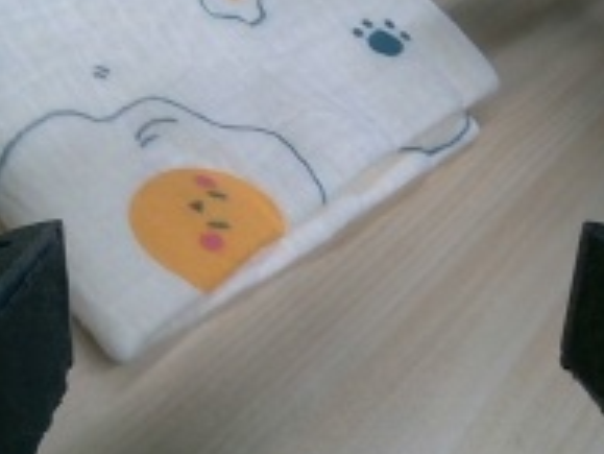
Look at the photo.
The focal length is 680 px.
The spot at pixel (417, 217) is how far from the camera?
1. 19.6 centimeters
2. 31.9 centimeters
1

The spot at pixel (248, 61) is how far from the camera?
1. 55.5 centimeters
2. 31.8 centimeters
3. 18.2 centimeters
3

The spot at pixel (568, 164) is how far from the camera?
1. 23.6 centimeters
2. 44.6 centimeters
1

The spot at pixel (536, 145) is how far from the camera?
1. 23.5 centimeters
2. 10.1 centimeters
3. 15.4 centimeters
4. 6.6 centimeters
1

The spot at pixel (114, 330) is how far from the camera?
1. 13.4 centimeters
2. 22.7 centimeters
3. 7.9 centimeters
1

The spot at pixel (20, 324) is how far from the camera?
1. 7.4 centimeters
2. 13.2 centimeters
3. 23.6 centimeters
1

